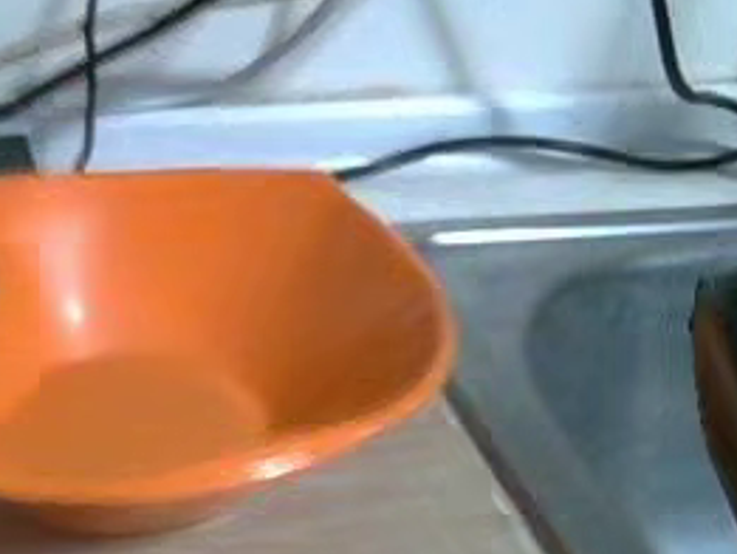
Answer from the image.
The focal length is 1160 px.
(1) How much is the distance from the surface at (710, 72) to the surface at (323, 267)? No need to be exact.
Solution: 316 mm
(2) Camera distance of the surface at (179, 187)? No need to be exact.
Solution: 430 mm
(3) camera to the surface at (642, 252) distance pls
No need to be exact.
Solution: 535 mm
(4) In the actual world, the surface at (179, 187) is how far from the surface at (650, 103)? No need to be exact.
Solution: 297 mm
